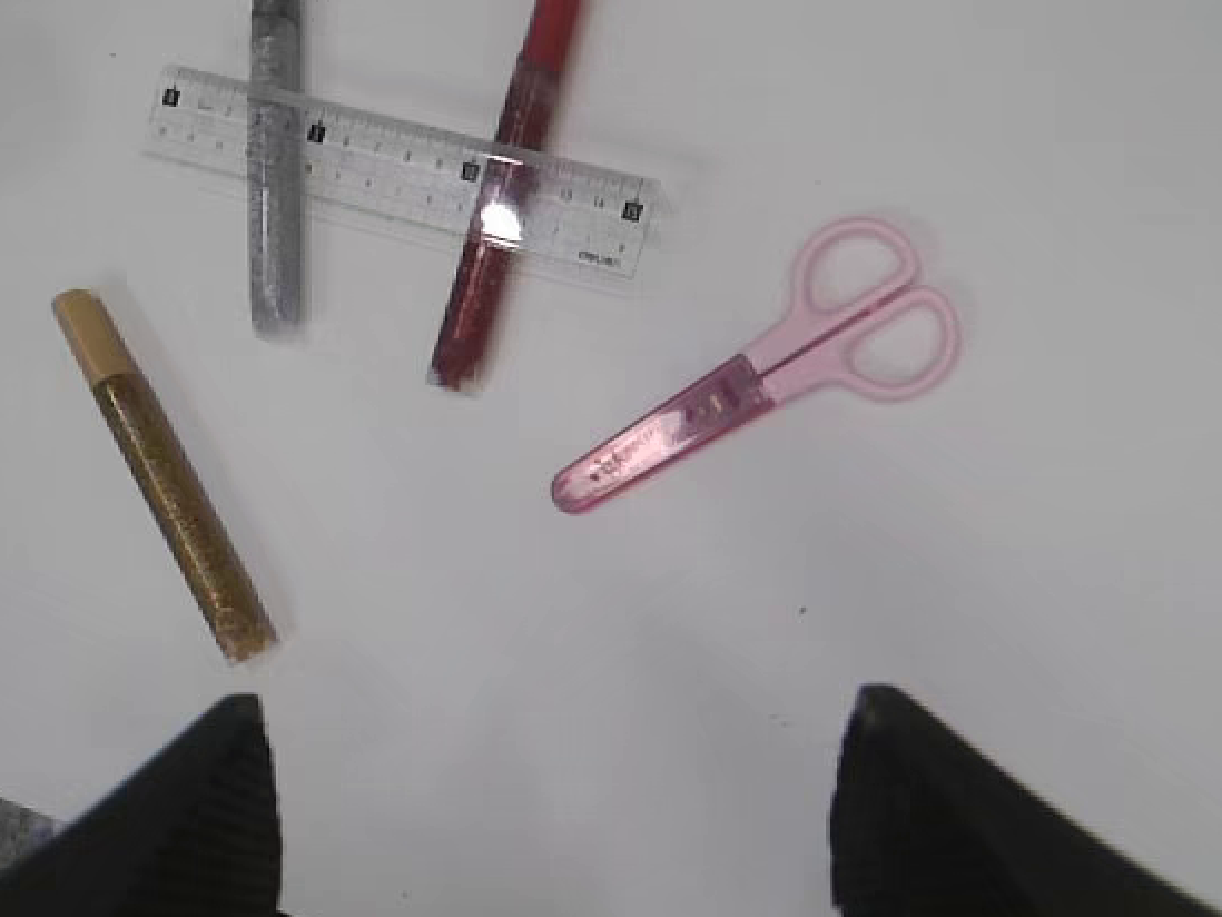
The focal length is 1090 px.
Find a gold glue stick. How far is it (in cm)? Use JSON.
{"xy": [221, 584], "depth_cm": 33.4}
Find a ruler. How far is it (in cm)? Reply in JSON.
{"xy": [403, 172], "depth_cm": 32.5}
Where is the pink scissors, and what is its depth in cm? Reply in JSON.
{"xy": [804, 355], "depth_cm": 31.1}
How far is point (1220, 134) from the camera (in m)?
0.293
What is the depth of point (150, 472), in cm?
33.9
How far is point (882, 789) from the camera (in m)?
0.103
